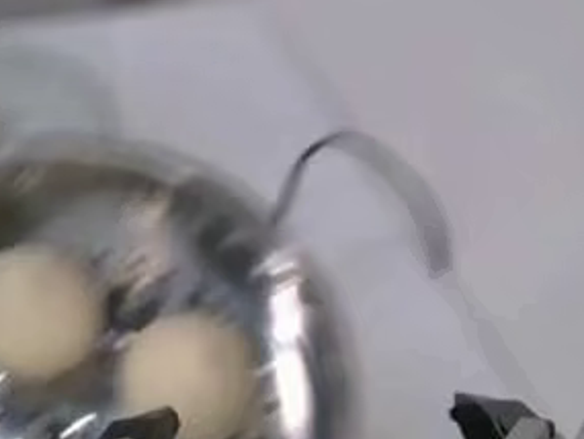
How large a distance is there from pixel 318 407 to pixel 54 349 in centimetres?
14.9

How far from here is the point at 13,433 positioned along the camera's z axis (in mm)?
349

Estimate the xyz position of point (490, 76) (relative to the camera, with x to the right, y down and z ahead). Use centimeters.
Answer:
(15.7, -11.2, 54.2)

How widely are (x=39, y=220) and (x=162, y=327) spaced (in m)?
0.12

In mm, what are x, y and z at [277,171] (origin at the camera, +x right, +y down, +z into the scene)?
(-15, -49, 707)

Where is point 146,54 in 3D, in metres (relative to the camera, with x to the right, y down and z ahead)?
(-0.167, -0.188, 0.784)

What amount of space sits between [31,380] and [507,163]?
1.268 ft

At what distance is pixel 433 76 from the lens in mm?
606

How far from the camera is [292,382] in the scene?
0.34 meters

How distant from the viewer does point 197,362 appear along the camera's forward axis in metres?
0.34

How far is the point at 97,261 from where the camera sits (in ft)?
1.37

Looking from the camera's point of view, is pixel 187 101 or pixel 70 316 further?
pixel 187 101

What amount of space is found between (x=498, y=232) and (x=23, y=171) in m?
0.38

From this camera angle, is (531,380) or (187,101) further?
(187,101)

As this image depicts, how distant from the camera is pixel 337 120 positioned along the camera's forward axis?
77.1 centimetres

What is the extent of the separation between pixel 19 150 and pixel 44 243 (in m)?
0.06

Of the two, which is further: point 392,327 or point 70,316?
point 392,327

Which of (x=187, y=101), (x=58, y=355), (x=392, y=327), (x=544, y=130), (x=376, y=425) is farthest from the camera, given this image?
(x=187, y=101)

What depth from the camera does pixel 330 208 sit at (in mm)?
690

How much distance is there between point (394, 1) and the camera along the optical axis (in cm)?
63.3

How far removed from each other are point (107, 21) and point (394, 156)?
1.258 ft

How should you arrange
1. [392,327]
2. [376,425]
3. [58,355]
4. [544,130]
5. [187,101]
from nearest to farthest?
[58,355], [544,130], [376,425], [392,327], [187,101]

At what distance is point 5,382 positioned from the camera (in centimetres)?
36.5
